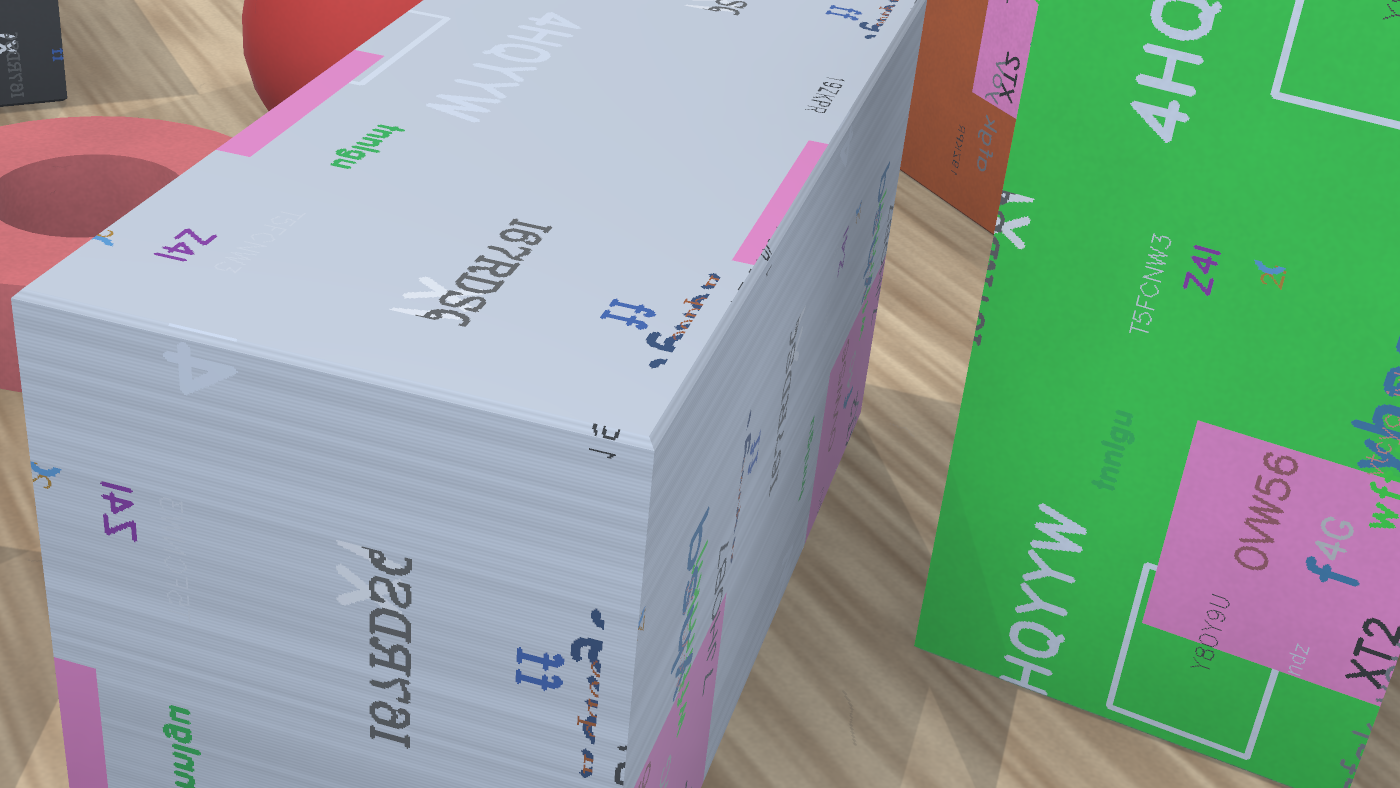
Of the spot at x=1110, y=559 and the spot at x=1020, y=14, the shallower in depth is the spot at x=1110, y=559.
Measured from the camera, the spot at x=1055, y=600 is 23.4 cm away.
Of the spot at x=954, y=102 and the spot at x=1182, y=562, the more remote from the camera is the spot at x=954, y=102.
The camera's distance to the spot at x=1, y=292 comes out to 27.4 cm.
The straight-line distance between the spot at x=1160, y=317 and the spot at x=954, y=102 is 16.3 cm.
